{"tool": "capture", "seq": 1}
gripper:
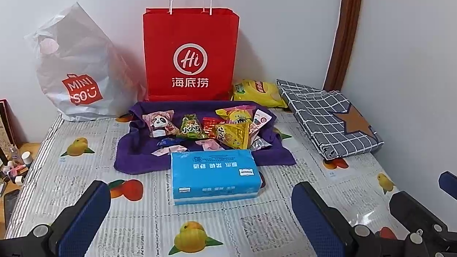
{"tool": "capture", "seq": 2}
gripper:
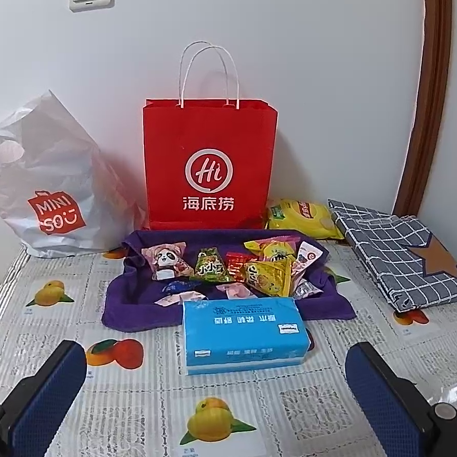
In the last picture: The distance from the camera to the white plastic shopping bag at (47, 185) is 46.7 cm.
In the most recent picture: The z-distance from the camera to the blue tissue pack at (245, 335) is 37.7 cm.
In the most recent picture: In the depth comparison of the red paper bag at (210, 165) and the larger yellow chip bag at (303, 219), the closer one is the red paper bag.
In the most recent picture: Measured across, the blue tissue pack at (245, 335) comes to 9.4 cm.
